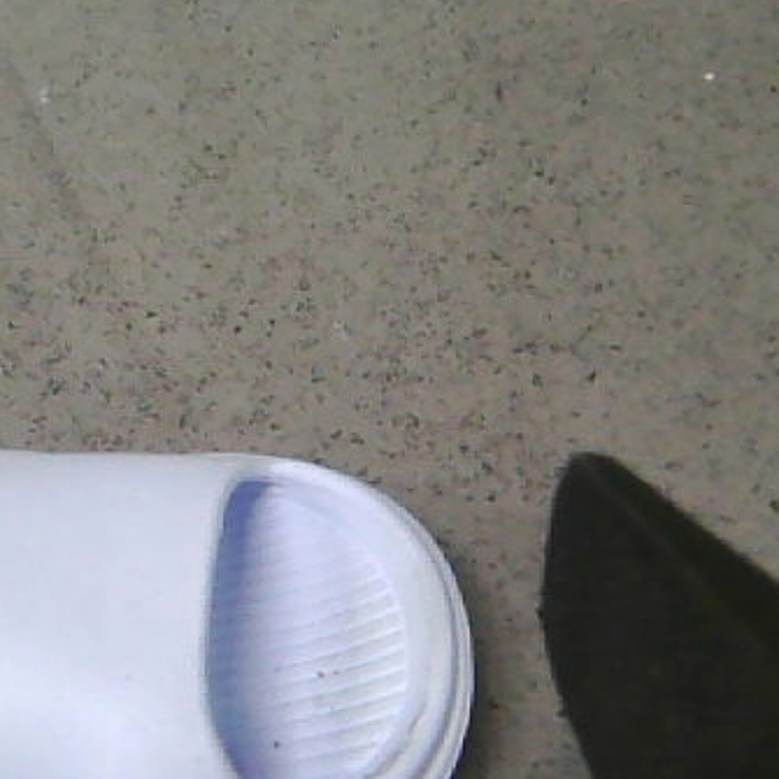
To aim the arm at the slipper at <222, 638>, jog it 0.8 cm left and 8.7 cm down.
The slipper at <222, 638> lies ahead of the gripper tips, along the gripper axis, by 9.2 cm.
